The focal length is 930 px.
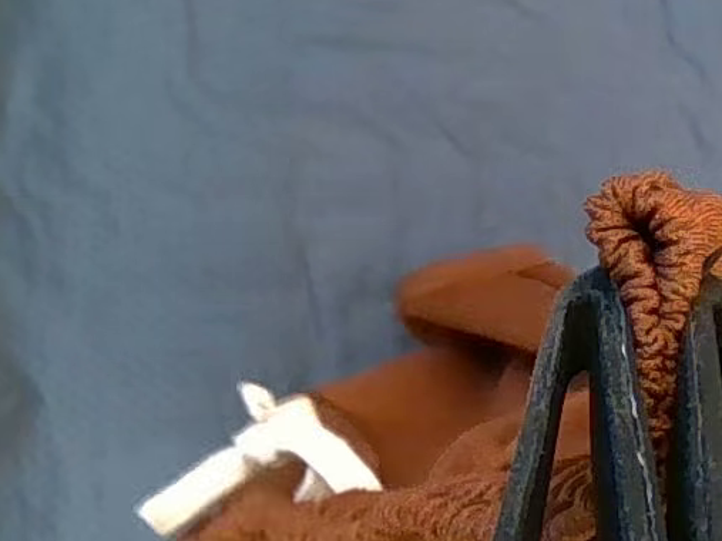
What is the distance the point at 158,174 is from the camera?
2.123 ft

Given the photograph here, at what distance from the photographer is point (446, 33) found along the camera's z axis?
728mm

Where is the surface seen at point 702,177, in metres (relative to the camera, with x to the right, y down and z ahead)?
(0.277, -0.078, 0.726)

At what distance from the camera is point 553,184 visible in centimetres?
70.6

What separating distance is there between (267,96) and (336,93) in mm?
49

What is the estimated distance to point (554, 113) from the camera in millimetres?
725

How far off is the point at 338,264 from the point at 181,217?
0.338 ft

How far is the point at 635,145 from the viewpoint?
2.394 ft

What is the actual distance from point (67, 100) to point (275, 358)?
21.7 centimetres

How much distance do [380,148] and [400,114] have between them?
0.033 m

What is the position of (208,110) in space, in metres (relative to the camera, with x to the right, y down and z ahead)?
(-0.098, -0.107, 0.670)

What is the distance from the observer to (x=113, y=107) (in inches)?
25.98

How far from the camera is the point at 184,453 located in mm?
581

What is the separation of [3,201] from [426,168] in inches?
10.72

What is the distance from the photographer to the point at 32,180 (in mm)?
643

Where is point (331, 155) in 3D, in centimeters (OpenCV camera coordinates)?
(-1.8, -8.0, 67.6)

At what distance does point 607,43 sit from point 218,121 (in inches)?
12.59

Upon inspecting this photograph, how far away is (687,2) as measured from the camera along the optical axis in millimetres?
789

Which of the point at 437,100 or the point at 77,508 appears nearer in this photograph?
the point at 77,508
